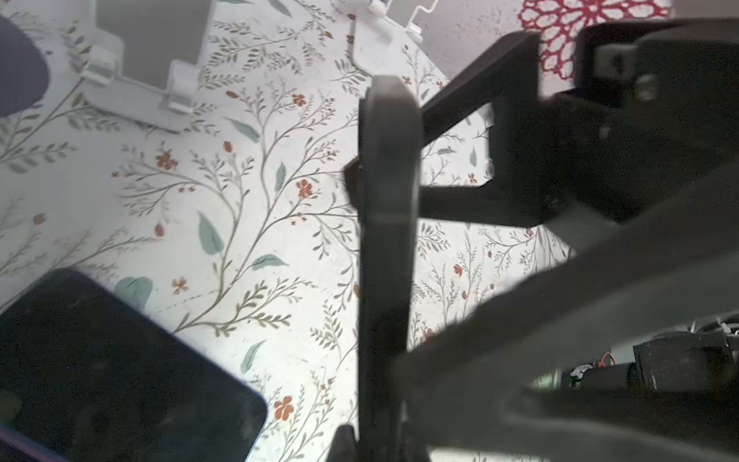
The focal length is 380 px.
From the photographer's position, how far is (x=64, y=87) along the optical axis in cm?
26.3

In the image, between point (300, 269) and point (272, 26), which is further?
point (272, 26)

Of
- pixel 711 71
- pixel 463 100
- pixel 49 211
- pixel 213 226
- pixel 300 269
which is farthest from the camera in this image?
pixel 300 269

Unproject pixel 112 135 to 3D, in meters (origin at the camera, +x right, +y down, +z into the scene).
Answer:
(-0.176, -0.062, 0.267)

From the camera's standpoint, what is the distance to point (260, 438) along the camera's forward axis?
24.8cm

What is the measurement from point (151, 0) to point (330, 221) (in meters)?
0.187

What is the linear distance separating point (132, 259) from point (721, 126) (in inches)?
11.12

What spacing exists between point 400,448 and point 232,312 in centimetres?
21.3

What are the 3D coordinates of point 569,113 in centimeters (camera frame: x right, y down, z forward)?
(7.0, -3.8, 13.1)

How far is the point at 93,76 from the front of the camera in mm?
257

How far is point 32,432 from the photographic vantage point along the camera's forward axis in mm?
190

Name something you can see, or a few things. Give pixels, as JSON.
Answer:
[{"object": "dark phone", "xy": [387, 243]}]

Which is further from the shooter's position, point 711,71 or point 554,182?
point 554,182

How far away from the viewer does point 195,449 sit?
0.222 meters

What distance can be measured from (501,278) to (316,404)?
0.828 feet

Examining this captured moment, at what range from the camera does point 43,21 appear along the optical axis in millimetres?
271

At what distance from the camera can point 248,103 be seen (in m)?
0.336

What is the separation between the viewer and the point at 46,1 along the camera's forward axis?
0.909 ft
